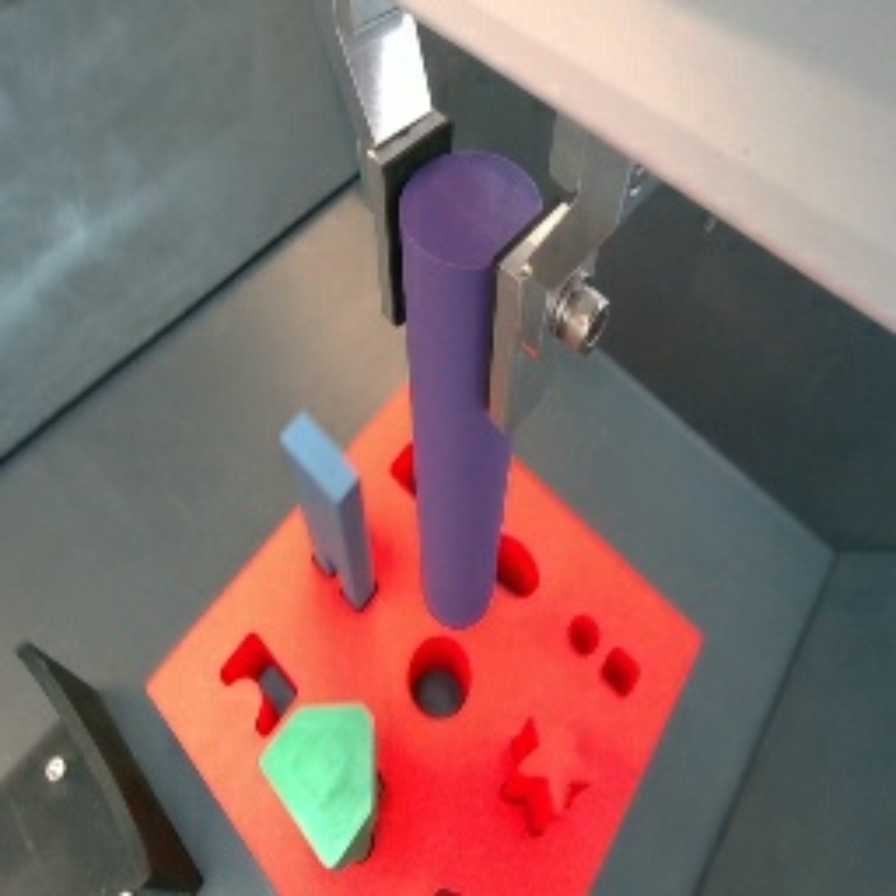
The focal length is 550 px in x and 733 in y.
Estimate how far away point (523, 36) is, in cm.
7.8
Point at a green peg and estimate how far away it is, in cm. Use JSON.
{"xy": [323, 775], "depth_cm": 19.6}
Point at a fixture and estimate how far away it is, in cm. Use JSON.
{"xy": [92, 810], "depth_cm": 31.6}
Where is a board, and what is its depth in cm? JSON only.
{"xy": [649, 719], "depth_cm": 30.6}
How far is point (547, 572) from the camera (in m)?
0.341
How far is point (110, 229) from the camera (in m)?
0.448
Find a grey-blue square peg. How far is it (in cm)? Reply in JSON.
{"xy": [334, 509], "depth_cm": 25.0}
